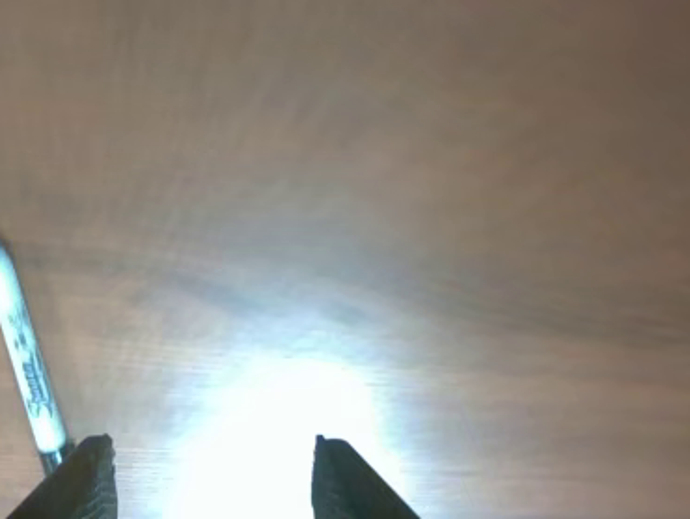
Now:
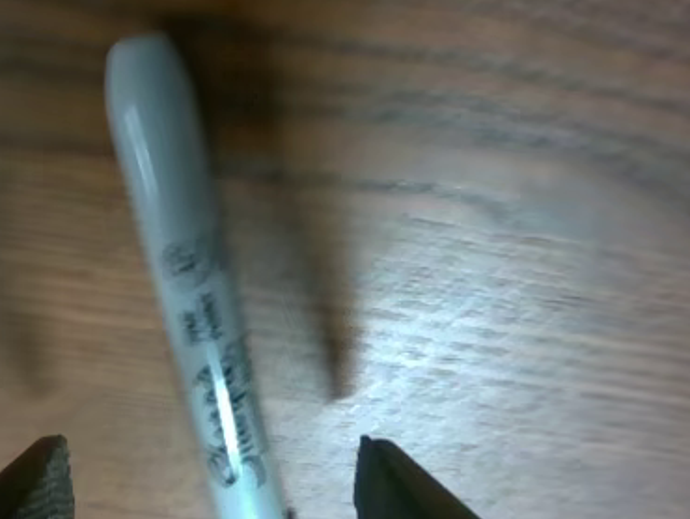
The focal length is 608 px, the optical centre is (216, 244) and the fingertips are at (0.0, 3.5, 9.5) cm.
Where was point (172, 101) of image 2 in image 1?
[4, 265]
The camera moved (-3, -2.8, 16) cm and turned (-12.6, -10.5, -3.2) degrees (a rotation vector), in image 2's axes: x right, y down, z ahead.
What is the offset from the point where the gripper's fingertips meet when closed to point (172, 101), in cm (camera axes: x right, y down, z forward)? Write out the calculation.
Match in image 1: (4, 265)
Lens distortion: small
Without the rotation = (4, 265) rotated by (12.6, 10.5, 3.2) degrees = (123, 123)
Disparity in x = 123 − 172 = -49 px
Pixels from centre = 123 − 216 = -93 px
Depth = (focal length × move right − pixels from centre × move ahead) ÷ disparity = (608 × (-3) − (-93) × 16) ÷ (-49) = (-1824 − (-1488)) ÷ (-49) = -336 ÷ (-49) = 6.9 cm
Right of the camera = (x − centre x) × depth ÷ focal length = (172 − 216) × 6.9 ÷ 608 = -0.5 cm
Down from the camera = (y − centre y) × depth ÷ focal length = (101 − 244) × 6.9 ÷ 608 = -1.6 cm
From the fingertips = (right, down, depth) − fingertips = (-0.5, -1.6, 6.9) − (0.0, 3.5, 9.5) = (-0.5, -5.1, -2.6) cm
Is that point where the fingertips would close? no
